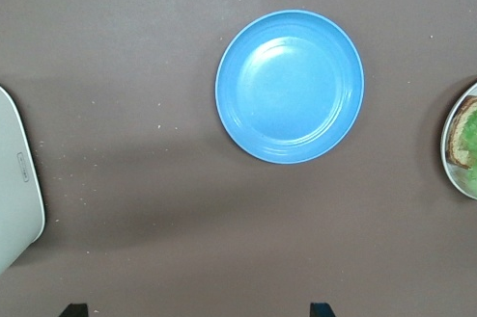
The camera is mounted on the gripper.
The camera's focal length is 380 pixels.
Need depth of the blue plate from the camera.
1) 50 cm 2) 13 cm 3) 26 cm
1)
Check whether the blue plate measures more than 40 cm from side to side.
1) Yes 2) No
2)
